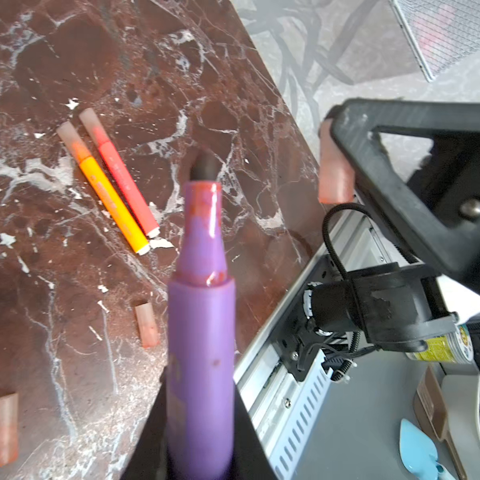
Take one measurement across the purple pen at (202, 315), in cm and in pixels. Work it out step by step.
Real size ~ 1.4 cm
Endpoints: (169, 315), (234, 316)
Apparent size = sqrt((234 - 169)**2 + (316 - 315)**2) = 65 px
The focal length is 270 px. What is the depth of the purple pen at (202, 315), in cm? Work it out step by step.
Depth = focal length * real size / apparent size = 270 * 1.4 / 65 = 5.8 cm
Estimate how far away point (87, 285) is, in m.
0.235
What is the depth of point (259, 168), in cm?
42.3
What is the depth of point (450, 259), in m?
0.111
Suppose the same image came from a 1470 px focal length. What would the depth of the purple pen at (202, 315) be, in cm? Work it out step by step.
Depth = focal length * real size / apparent size = 1470 * 1.4 / 65 = 31.7 cm
